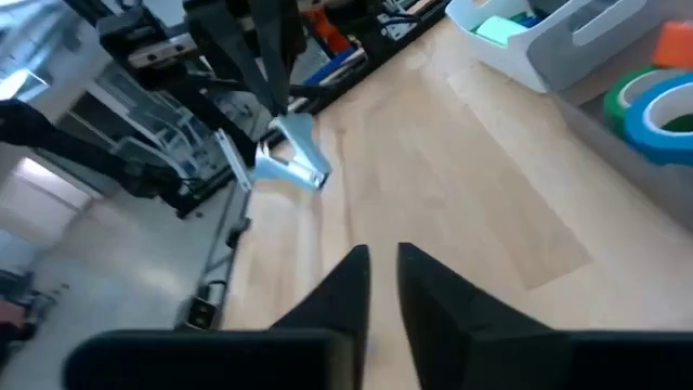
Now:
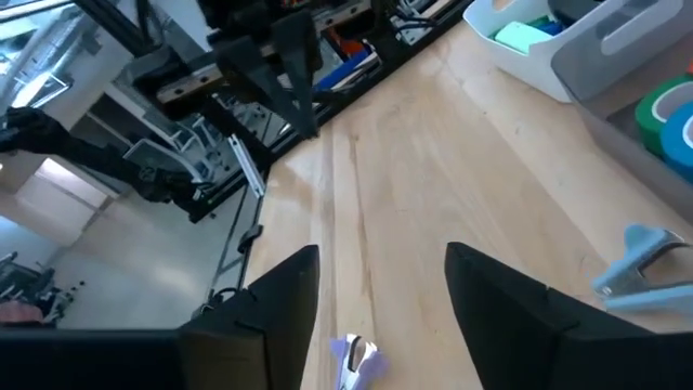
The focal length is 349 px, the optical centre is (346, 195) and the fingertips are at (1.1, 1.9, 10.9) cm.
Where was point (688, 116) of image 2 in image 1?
[649, 101]
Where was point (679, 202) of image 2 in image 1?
[644, 182]
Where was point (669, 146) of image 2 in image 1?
[634, 130]
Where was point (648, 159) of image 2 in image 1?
[615, 143]
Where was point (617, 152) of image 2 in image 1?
[588, 137]
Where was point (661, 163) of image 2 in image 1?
[627, 146]
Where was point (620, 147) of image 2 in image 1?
[591, 133]
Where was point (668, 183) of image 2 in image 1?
[634, 165]
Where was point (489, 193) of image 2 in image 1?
[472, 181]
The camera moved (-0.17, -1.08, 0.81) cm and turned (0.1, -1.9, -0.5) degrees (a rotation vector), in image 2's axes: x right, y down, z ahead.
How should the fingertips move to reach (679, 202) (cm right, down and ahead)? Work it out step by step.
In image 1: (644, 182)
Lens distortion: small
Corrected for the turn = (644, 182) rotated by (-0.1, 1.9, 0.5) degrees = (665, 185)
Parallax in y = 185 − 202 = -17 px
Pixels from centre = 185 − 195 = -10 px
Depth = (focal length × move down − pixels from centre × move ahead) ÷ parallax = (349 × (-1.08) − (-10) × 0.81) ÷ (-17) = (-376.92 − (-8.1)) ÷ (-17) = -368.82 ÷ (-17) = 21.7 cm
Right of the camera ≈ 21.0 cm
Down from the camera ≈ 0.4 cm
Offset = (right, down, depth) − fingertips = (21.0, 0.4, 21.7) − (1.1, 1.9, 10.9) = (19.9, -1.5, 10.8) cm
Is that point where the fingertips would close? no
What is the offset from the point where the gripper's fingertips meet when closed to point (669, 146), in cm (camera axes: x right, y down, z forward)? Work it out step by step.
In image 1: (634, 130)
Lens distortion: small
Corrected for the turn = (634, 130) rotated by (-0.1, 1.9, 0.5) degrees = (654, 131)
Parallax in x = 654 − 669 = -15 px
Pixels from centre = 654 − 346 = 308 px
Depth = (focal length × move right − pixels from centre × move ahead) ÷ parallax = (349 × (-0.17) − 308 × 0.81) ÷ (-15) = (-59.33 − 249.48) ÷ (-15) = -308.81 ÷ (-15) = 20.6 cm
Right of the camera ≈ 19.3 cm
Down from the camera ≈ -2.9 cm
Offset = (right, down, depth) − fingertips = (19.3, -2.9, 20.6) − (1.1, 1.9, 10.9) = (18.2, -4.8, 9.7) cm
Is that point where the fingertips would close? no
